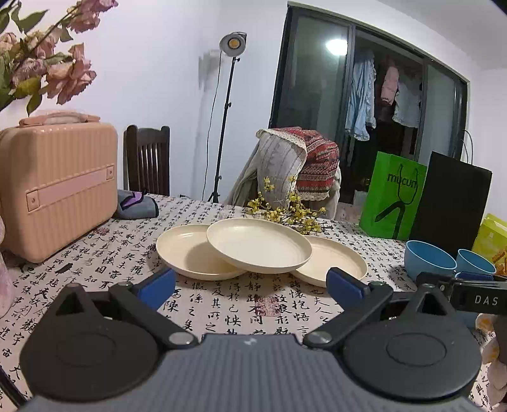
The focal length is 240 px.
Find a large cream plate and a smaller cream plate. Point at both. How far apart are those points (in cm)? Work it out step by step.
Large cream plate: at (254, 245), depth ≈ 48.3 cm
Smaller cream plate: at (330, 254), depth ≈ 55.0 cm
Offset across the image ≈ 18.9 cm
Depth offset = 55.0 - 48.3 = 6.7 cm
Distance = √(offset across the image² + depth offset²) = √(18.9² + 6.7²) = 20.1 cm
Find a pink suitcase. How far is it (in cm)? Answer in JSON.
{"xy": [57, 170], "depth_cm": 31.4}
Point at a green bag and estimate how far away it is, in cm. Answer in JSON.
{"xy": [395, 192], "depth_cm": 67.6}
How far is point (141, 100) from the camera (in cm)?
89.0
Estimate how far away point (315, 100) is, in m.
2.047
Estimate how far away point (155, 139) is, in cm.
109.5
